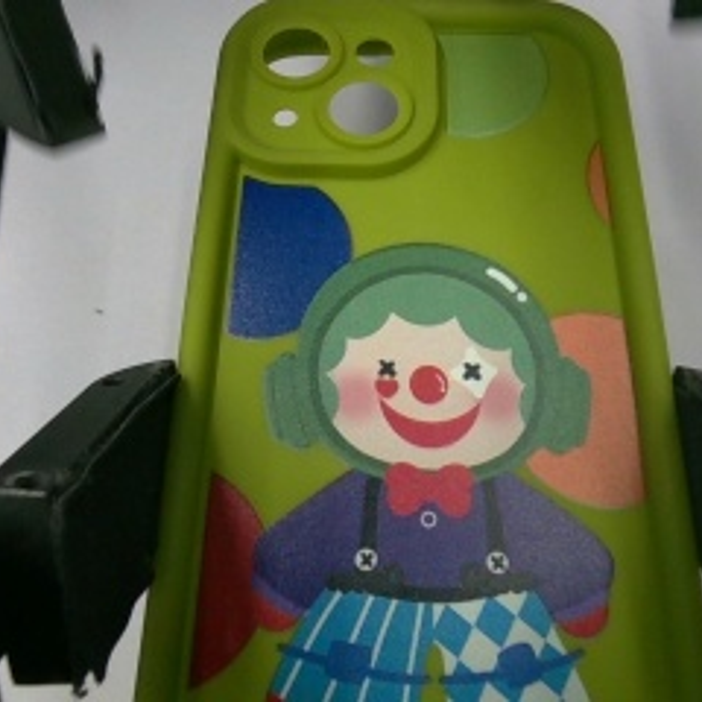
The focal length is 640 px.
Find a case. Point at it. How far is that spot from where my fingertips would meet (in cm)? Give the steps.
Where the fingertips would meet: at (406, 388), depth ≈ 11.2 cm
Case: at (425, 191), depth ≈ 9.6 cm
Ahead = object depth - fingertip depth = 9.6 - 11.2 = -1.6 cm
Right of the fingertips ≈ 0.2 cm
Down from the fingertips ≈ -3.1 cm
Distance = √(ahead² + right² + down²) = √((-1.6)² + 0.2² + (-3.1)²) = 3.5 cm
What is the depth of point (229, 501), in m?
0.081
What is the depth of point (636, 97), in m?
0.197
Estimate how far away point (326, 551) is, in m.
0.079
